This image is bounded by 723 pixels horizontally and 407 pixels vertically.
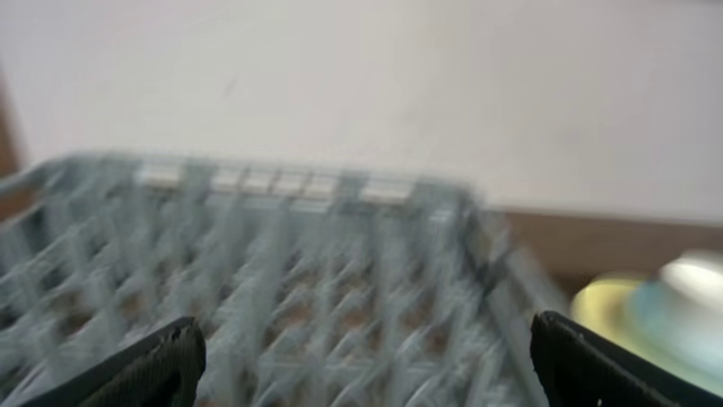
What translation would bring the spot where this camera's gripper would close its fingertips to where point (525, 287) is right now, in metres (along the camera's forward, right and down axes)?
(0.186, 0.125, 0.030)

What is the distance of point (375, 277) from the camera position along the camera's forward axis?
41.6 centimetres

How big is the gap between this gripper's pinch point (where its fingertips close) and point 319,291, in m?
0.29

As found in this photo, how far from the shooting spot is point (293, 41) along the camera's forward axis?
533mm

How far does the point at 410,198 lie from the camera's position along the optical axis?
1.535ft

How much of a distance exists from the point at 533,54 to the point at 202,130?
1.715 feet

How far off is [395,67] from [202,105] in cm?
30.3

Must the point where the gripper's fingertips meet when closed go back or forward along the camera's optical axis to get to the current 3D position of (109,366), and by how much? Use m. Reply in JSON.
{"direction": "back", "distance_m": 0.029}

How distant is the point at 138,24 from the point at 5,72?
8.81 inches

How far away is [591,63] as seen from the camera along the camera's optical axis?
1.804 ft

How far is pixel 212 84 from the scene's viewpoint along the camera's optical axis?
0.55 m

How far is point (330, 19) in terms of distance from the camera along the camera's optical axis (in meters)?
0.52

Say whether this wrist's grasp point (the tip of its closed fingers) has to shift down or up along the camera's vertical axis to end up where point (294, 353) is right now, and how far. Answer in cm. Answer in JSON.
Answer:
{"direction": "down", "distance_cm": 9.1}

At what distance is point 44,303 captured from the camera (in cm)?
33.2

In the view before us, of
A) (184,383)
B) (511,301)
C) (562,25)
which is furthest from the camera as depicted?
(562,25)

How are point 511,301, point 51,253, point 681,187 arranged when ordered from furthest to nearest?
point 681,187 → point 51,253 → point 511,301

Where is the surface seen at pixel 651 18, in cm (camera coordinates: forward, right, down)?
(52.6, 41.5, -26.9)

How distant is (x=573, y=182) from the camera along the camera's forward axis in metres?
0.63

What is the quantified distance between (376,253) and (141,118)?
0.43 metres

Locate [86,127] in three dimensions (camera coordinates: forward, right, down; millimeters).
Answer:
(580, -444, -123)

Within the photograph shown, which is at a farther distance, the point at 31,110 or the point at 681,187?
the point at 681,187

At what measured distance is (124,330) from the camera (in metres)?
0.31

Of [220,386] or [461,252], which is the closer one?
[220,386]

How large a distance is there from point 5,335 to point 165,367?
0.34m

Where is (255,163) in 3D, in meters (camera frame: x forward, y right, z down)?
(0.605, -0.179, -0.068)

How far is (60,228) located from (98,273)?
103 mm

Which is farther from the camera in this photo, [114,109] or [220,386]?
[114,109]
